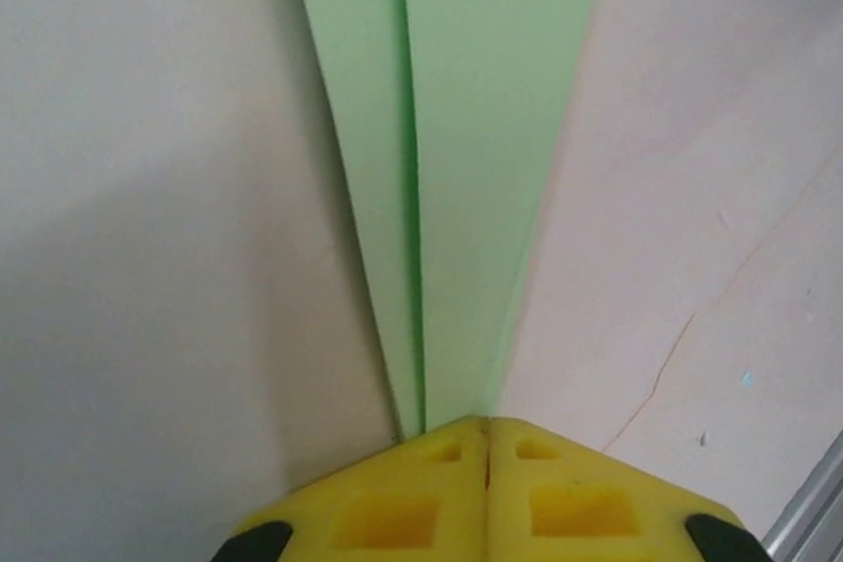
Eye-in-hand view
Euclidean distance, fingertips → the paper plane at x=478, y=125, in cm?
4.8
